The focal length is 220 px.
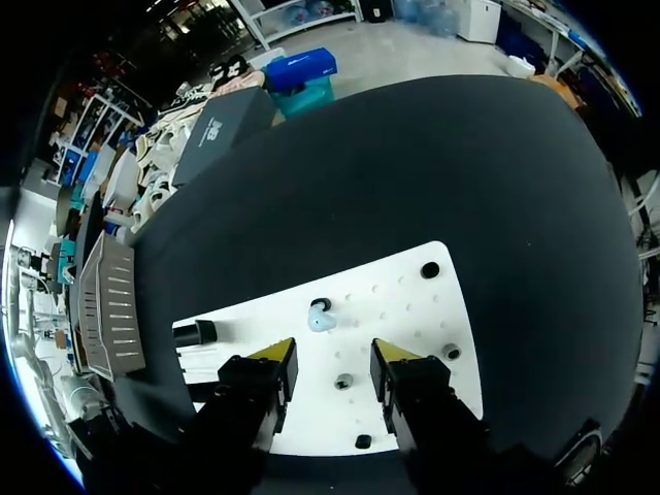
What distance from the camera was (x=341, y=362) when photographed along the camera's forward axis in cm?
14.9

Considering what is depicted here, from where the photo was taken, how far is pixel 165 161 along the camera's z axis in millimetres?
549

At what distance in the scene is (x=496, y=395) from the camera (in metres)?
0.116

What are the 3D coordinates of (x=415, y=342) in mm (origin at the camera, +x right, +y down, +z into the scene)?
(57, 59, 138)

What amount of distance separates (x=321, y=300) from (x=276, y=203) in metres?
0.103

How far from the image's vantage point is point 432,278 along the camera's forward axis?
0.466ft

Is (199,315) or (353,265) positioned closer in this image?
(353,265)

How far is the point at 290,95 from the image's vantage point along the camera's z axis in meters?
0.851

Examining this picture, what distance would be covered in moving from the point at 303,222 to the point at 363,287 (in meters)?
0.076

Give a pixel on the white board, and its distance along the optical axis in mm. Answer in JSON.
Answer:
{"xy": [413, 310], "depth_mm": 142}

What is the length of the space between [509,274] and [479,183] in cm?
8.2

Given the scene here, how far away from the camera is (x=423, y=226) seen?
15.7 centimetres

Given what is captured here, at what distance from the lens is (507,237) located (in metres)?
0.137

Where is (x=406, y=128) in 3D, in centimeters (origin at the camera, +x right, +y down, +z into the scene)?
(7.0, -12.6, 17.4)

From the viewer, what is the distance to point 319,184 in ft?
0.611

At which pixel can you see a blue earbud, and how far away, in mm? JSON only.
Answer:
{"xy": [322, 321], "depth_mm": 125}

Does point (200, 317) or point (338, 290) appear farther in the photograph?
point (200, 317)

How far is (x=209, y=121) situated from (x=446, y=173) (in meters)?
0.626

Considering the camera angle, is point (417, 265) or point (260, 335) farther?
point (260, 335)

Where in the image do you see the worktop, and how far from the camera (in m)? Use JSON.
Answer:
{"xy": [413, 175], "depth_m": 0.166}
